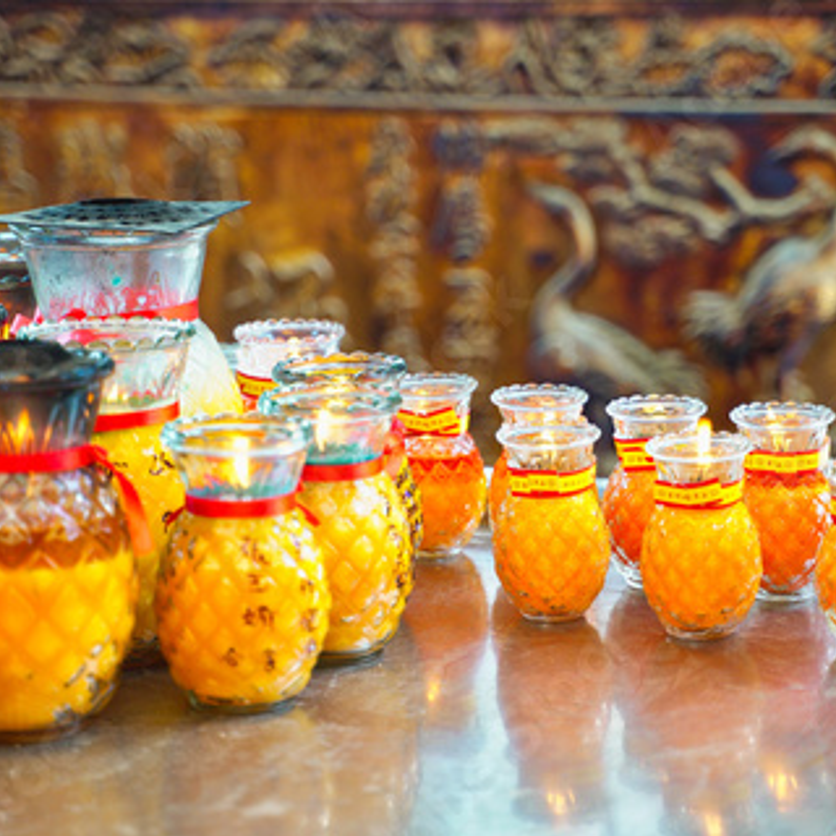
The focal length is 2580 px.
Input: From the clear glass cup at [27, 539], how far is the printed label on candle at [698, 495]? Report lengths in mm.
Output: 349 millimeters
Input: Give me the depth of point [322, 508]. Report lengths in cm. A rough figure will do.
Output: 127 centimeters
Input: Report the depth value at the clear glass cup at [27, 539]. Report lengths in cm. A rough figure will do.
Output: 117 centimeters
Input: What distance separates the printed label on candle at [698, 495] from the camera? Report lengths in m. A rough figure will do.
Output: 1.31 meters
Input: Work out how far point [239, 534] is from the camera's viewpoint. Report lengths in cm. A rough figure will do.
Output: 119 centimeters
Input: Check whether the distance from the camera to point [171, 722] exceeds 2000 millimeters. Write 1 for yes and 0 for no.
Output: 0
